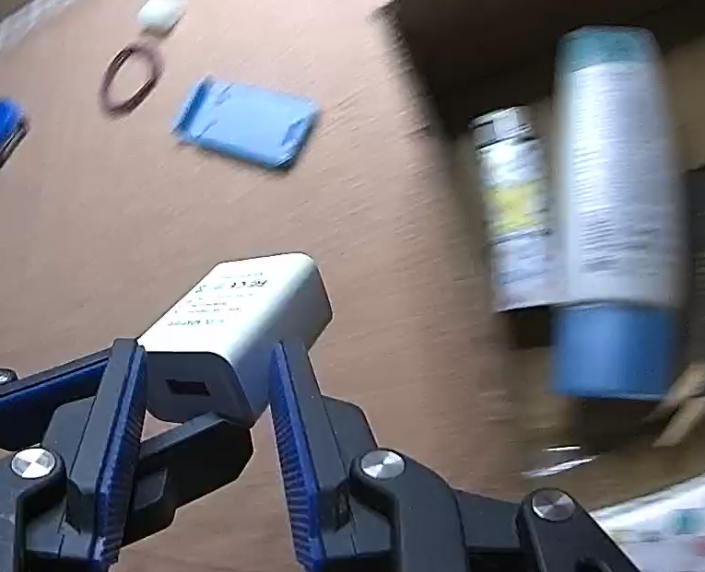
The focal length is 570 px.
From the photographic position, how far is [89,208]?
308 mm

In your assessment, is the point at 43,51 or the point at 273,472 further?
the point at 43,51

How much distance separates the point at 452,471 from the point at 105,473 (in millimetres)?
155

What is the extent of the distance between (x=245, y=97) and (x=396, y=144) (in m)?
0.090

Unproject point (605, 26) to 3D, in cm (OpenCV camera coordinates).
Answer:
(12.2, -10.9, 22.2)

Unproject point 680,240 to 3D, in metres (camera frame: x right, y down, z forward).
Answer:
(0.117, -0.011, 0.176)

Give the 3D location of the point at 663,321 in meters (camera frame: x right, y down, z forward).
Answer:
(0.105, 0.015, 0.169)

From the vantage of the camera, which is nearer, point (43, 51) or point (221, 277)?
point (221, 277)

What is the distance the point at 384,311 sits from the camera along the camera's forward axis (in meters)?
0.234

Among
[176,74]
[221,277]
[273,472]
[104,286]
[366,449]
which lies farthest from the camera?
[176,74]

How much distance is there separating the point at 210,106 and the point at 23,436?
0.720ft

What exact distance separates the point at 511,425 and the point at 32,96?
1.302 feet

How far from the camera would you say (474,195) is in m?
0.228

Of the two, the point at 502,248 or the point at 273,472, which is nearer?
the point at 502,248

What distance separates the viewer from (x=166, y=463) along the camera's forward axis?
0.360 feet

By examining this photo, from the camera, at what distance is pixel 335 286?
0.800 feet

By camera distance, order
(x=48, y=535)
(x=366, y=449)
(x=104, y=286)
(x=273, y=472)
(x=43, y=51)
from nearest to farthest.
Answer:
1. (x=48, y=535)
2. (x=366, y=449)
3. (x=273, y=472)
4. (x=104, y=286)
5. (x=43, y=51)

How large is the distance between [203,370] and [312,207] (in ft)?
0.479

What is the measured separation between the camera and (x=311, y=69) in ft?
0.926

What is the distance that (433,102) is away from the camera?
24.4 centimetres

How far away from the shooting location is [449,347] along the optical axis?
0.220 metres

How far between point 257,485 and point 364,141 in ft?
0.526

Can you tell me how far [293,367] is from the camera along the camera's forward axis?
113mm
